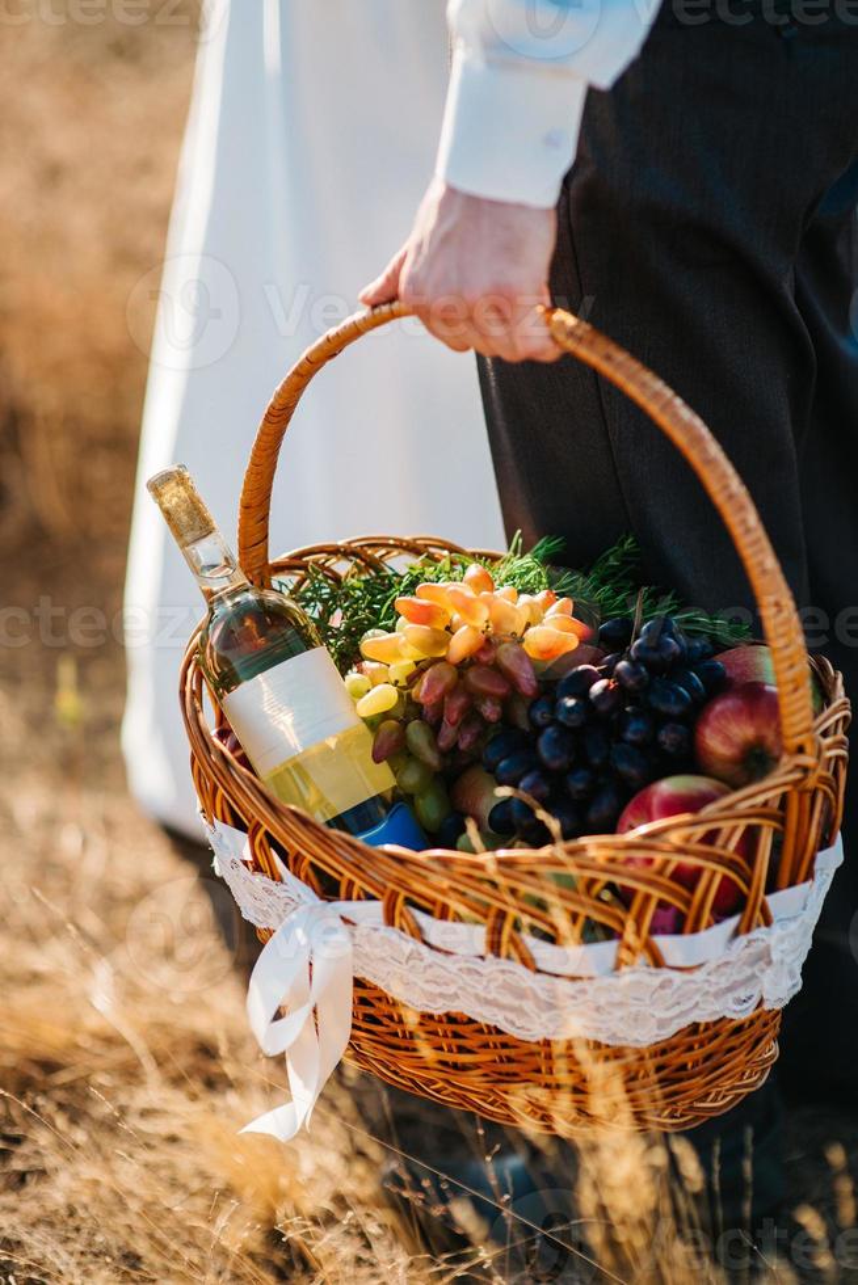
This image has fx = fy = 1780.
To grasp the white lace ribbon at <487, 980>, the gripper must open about 2 inches.
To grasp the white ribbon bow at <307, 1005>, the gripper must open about 2 inches.
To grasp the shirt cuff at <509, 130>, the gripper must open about 3 inches.
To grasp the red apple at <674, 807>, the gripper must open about 3 inches.
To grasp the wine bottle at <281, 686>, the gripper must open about 3 inches.
